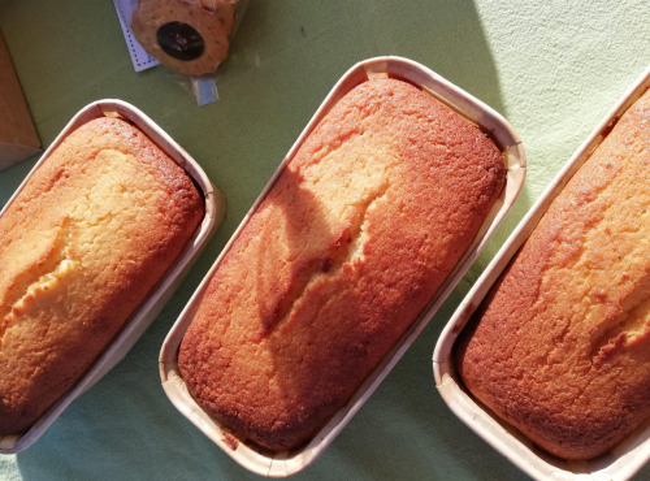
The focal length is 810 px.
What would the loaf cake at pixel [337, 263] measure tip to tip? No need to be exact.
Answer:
The estimate for the length of the loaf cake at pixel [337, 263] is 165 mm.
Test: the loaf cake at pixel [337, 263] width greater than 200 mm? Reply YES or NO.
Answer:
NO
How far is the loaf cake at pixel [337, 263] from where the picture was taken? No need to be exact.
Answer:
The scene depth at the loaf cake at pixel [337, 263] is 346 mm.
